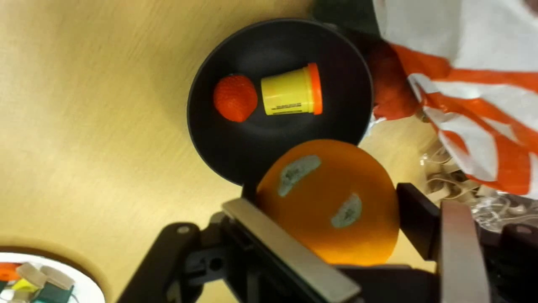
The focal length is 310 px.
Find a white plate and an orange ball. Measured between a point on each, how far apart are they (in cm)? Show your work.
White plate: at (85, 291), depth ~ 47.0 cm
Orange ball: at (328, 202), depth ~ 13.6 cm
Difference across the image ~ 36.0 cm
Depth difference = 47.0 - 13.6 = 33.4 cm
Total distance = sqrt(difference across the image**2 + depth difference**2) = sqrt(36.0**2 + 33.4**2) = 49.1 cm
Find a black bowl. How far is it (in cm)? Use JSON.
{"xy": [269, 151], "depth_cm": 34.7}
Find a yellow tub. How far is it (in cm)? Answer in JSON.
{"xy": [288, 91], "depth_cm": 29.5}
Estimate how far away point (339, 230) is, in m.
0.132
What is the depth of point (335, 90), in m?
0.325
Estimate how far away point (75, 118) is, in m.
0.324
